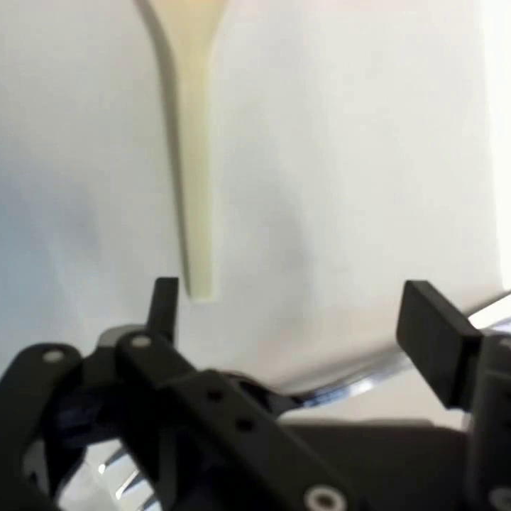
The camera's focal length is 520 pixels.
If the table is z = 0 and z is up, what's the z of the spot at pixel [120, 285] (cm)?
It's 0.0 centimetres up.

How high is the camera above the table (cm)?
It's 18.2 centimetres up.

